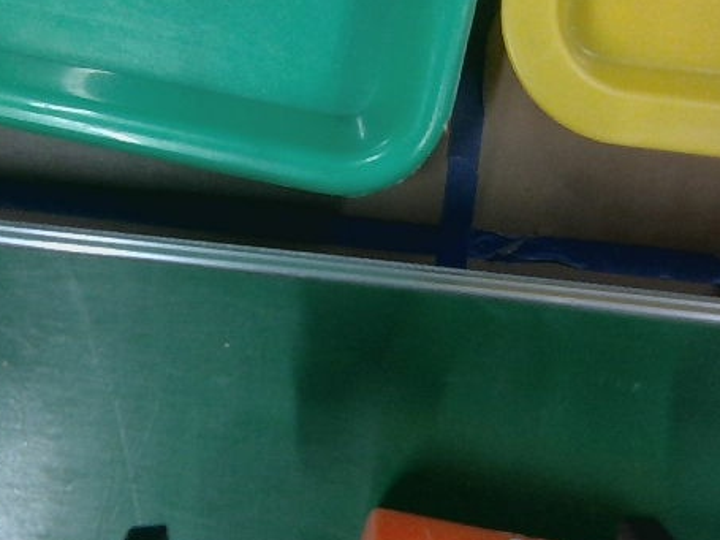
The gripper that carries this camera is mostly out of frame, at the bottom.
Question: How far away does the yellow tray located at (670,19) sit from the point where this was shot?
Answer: About 8.5 in.

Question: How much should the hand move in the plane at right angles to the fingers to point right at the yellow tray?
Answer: Right: 3.4 in / up: 4.9 in.

